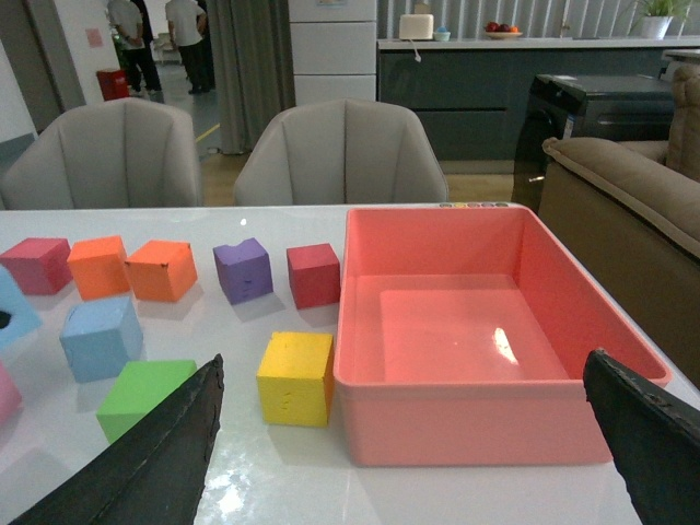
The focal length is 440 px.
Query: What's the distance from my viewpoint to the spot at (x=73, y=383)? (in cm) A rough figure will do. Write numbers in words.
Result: Forty-six centimetres
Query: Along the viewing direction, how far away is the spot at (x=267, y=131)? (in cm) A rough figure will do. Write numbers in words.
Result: One hundred two centimetres
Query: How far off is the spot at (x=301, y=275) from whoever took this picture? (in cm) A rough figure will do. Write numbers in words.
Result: Fifty-four centimetres
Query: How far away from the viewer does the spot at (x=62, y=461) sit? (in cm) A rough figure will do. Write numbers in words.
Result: Thirty-eight centimetres
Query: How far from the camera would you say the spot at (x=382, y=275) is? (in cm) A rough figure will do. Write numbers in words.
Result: Sixty-three centimetres
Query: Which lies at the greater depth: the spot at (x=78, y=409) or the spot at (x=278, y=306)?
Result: The spot at (x=278, y=306)
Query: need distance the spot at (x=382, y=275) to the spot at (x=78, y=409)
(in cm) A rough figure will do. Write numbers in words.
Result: Forty centimetres
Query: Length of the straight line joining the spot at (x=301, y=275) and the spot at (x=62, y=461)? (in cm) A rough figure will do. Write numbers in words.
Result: Thirty centimetres
